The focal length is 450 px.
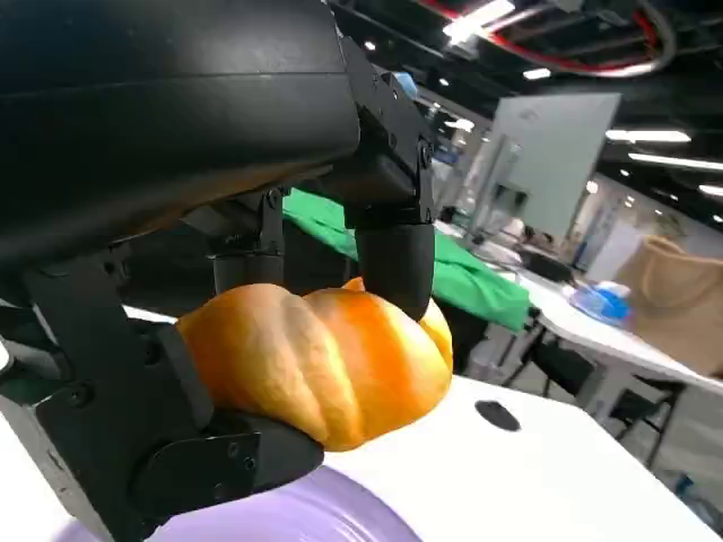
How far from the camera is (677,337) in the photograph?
3.391 ft

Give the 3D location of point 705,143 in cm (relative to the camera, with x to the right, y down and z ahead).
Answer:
(343.4, -131.5, 446.7)

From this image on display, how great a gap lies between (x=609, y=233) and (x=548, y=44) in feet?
7.714

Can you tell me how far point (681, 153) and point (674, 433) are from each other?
10.428 ft

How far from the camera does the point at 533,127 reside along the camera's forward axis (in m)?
1.246

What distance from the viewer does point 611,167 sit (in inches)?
199.97

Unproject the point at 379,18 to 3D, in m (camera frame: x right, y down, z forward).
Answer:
(0.119, -2.658, 4.598)

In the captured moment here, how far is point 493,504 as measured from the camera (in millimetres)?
363

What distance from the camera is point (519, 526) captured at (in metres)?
0.347

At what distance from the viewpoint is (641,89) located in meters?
4.069

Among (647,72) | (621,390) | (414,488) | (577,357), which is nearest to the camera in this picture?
(414,488)

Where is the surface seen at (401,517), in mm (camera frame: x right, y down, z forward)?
(21, 149, 268)

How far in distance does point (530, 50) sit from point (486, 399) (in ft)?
15.123

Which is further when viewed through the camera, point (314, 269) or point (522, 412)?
point (314, 269)

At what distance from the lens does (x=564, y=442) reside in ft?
1.713

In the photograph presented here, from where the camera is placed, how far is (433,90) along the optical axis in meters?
5.223

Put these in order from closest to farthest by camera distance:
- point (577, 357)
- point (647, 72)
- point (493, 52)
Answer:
point (577, 357), point (647, 72), point (493, 52)

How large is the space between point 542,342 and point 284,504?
187.5 centimetres

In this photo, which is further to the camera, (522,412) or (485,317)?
(485,317)

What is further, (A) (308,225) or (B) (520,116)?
(B) (520,116)

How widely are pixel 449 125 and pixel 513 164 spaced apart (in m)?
4.409

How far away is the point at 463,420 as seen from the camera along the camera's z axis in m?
0.479

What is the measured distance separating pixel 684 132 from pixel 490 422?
5.191m
